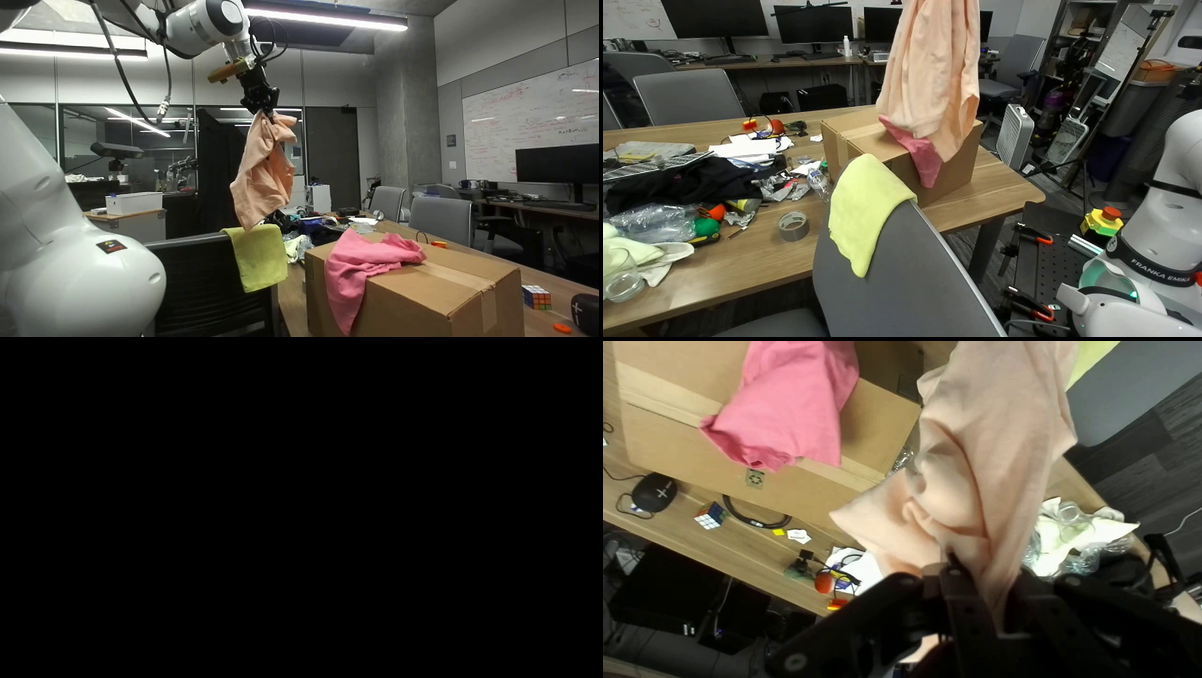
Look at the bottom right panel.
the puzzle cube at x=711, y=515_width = 0.086m
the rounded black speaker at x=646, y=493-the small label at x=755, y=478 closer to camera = the small label
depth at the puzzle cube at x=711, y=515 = 1.074m
